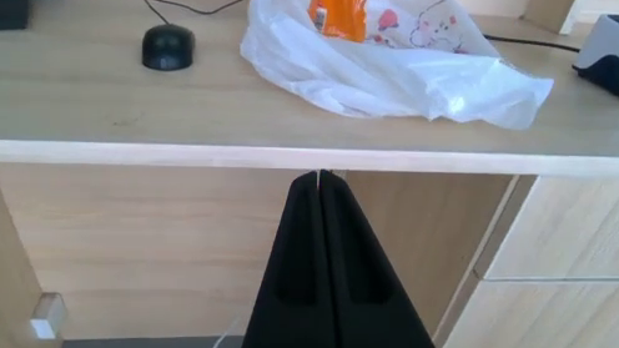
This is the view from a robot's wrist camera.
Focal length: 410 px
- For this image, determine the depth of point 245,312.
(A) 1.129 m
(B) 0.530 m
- A
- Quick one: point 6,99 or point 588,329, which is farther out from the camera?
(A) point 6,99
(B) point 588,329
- B
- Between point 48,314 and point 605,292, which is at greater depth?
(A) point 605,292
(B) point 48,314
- B
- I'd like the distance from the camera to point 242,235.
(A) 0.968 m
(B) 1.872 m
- A
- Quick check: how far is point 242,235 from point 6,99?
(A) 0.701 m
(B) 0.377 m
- A
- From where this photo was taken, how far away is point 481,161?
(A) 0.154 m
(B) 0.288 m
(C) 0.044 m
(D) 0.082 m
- B
